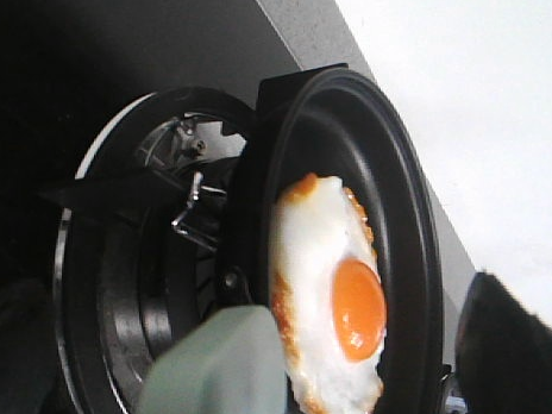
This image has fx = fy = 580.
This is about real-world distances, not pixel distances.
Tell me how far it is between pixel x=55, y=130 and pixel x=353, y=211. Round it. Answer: 12 centimeters.
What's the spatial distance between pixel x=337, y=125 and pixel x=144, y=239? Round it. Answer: 10 centimeters.
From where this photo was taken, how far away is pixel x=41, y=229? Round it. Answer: 20 centimeters.
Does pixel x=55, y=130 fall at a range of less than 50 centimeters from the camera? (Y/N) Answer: Y.
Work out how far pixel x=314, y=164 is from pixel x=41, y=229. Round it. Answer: 11 centimeters.
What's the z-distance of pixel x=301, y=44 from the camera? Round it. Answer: 40 centimeters.
